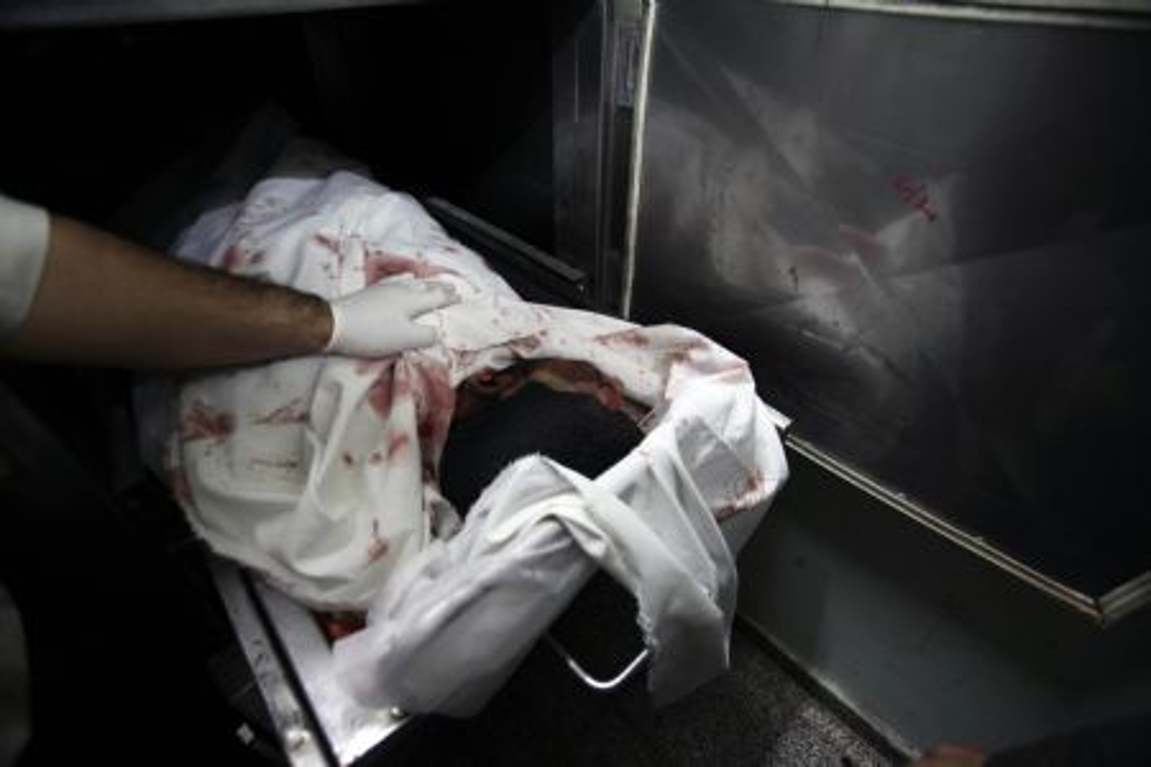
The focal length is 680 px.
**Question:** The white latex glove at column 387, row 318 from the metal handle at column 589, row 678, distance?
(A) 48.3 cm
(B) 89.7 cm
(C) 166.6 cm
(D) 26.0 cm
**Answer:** A

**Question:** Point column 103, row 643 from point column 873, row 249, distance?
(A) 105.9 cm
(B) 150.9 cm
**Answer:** A

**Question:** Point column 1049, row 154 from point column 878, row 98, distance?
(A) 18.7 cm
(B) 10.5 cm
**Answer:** A

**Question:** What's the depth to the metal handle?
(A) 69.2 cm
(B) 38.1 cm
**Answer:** A

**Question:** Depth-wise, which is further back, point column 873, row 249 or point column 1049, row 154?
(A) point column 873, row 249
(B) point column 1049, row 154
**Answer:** A

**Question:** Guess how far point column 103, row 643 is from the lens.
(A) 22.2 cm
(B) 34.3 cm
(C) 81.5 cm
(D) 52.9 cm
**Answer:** C

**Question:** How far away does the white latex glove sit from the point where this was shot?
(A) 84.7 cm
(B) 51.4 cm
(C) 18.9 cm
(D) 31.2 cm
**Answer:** A

